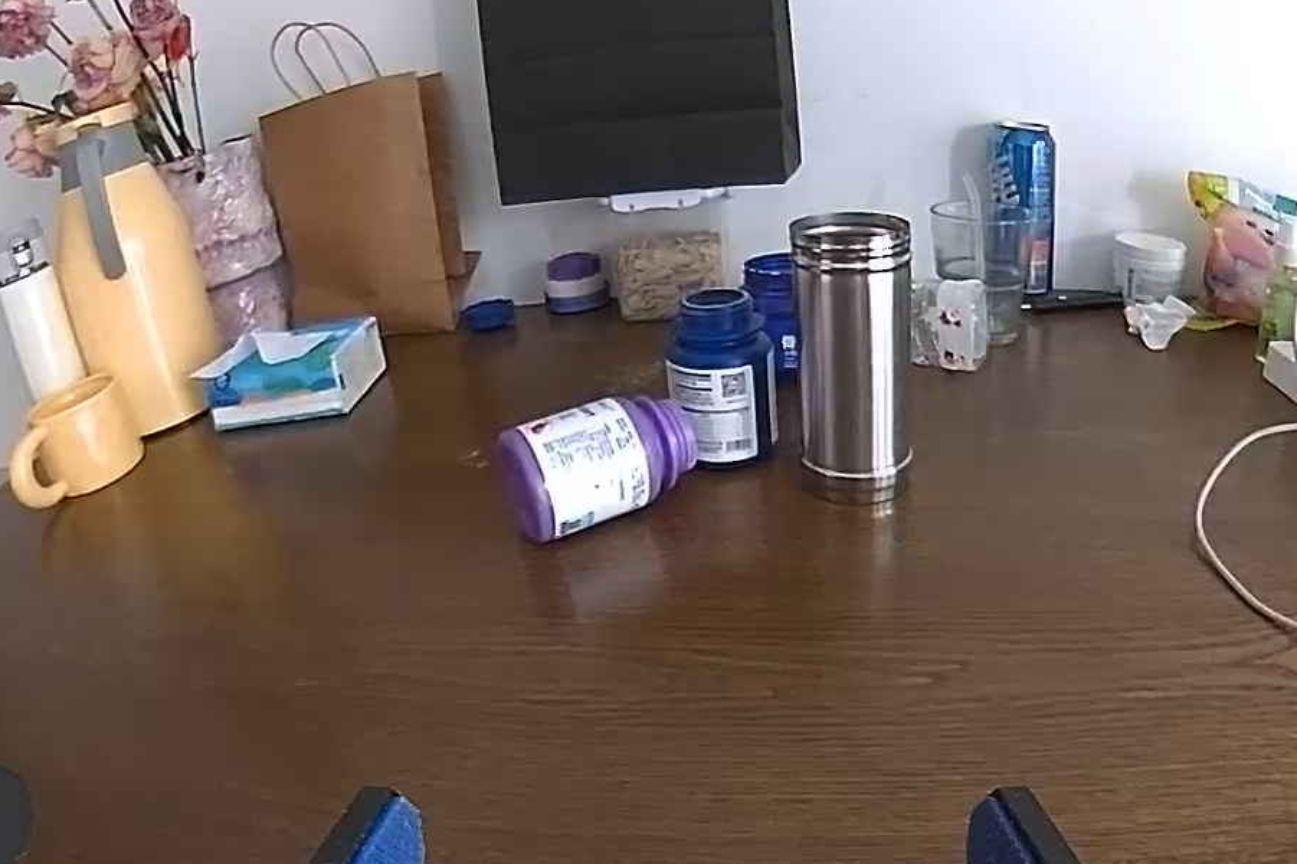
- the cup width across: 2.2 in.
- depth of the cup: 17.4 in.
